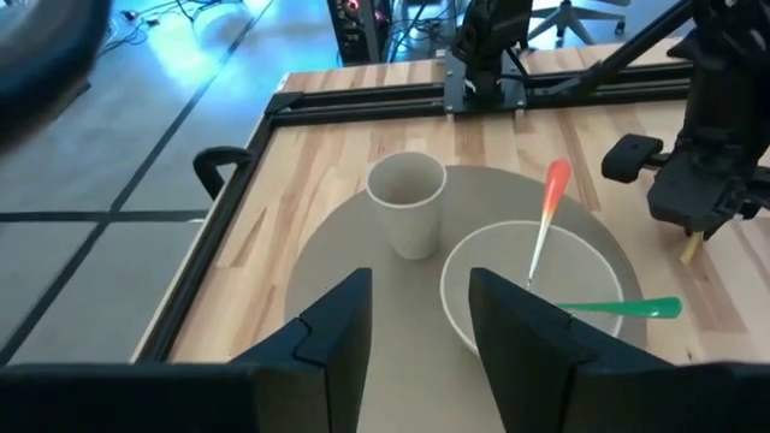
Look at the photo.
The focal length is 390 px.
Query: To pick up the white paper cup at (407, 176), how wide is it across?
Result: 0.070 m
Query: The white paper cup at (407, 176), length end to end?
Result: 0.121 m
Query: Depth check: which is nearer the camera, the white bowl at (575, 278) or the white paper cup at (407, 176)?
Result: The white bowl
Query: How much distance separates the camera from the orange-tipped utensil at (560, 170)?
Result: 0.378 m
